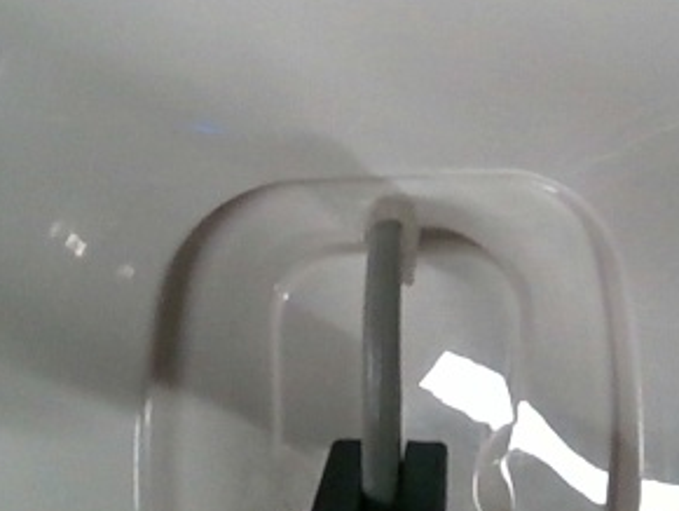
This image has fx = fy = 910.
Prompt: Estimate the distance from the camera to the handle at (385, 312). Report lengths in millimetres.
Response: 158

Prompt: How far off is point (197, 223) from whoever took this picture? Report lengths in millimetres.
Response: 181

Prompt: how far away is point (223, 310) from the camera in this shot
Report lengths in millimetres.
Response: 186

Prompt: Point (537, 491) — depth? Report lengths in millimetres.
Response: 194

